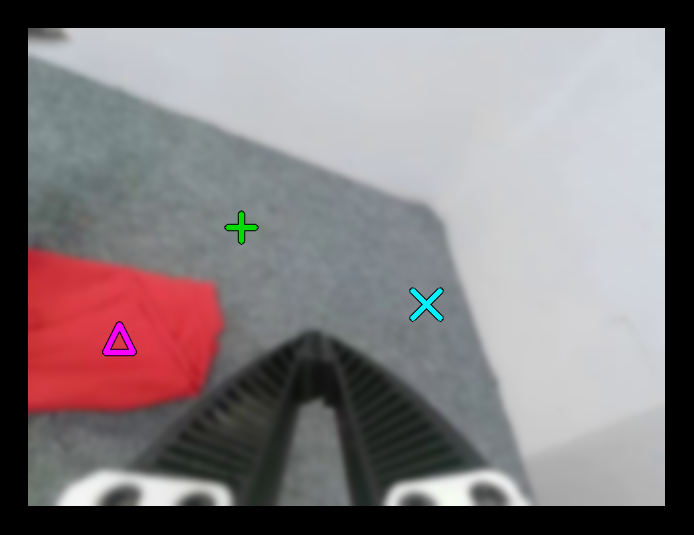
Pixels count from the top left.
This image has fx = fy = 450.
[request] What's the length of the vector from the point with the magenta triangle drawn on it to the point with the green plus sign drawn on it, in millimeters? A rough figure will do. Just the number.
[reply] 191
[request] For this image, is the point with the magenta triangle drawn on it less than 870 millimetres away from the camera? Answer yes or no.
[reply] yes
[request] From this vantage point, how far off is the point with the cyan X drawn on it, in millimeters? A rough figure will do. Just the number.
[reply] 623
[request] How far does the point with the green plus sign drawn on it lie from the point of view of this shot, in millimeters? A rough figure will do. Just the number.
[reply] 509
